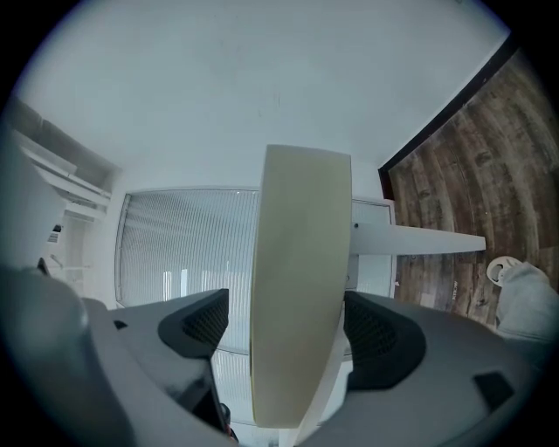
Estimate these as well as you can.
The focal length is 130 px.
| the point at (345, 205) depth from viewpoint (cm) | 7.3 |
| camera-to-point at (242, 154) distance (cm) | 79.4 |
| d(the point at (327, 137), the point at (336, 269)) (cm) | 81.6 |
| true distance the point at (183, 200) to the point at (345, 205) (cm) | 107.5 |
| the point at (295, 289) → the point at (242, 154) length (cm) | 92.5 |
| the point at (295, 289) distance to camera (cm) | 7.0 |
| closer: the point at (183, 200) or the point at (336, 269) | point at (336, 269) |
